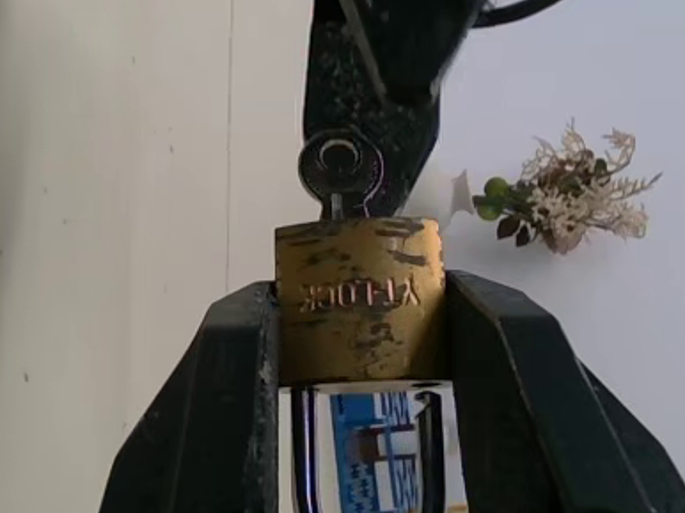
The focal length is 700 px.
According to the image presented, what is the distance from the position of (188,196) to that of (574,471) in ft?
0.995

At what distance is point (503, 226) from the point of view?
30.78 inches

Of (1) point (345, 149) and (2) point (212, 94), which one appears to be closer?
(1) point (345, 149)

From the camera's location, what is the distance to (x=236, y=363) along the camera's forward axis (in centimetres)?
7.6

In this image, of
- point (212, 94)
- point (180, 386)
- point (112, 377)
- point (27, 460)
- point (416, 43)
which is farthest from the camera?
point (212, 94)

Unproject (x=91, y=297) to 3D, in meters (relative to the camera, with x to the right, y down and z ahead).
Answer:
(-0.093, 0.015, 0.252)

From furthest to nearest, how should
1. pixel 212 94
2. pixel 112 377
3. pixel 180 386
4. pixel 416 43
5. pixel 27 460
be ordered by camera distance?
1. pixel 212 94
2. pixel 112 377
3. pixel 27 460
4. pixel 416 43
5. pixel 180 386

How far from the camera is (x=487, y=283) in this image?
96 millimetres

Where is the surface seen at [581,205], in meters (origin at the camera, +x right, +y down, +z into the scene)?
(0.249, -0.055, 0.754)

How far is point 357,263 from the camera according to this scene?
9.6 cm

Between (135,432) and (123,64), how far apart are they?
261 mm

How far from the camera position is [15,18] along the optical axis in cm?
22.9

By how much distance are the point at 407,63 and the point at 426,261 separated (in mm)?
27

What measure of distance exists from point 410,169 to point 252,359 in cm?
4.9

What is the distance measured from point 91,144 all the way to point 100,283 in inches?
2.13

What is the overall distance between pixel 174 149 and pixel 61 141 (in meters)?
0.096

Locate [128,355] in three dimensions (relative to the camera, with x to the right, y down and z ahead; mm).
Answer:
(-84, 39, 272)

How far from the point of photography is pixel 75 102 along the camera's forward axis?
258mm

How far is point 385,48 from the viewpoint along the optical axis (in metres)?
0.094

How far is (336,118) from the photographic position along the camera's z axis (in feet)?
0.372

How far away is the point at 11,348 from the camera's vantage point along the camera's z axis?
0.206 metres

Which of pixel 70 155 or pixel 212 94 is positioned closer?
pixel 70 155

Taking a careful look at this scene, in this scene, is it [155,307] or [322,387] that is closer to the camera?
[322,387]
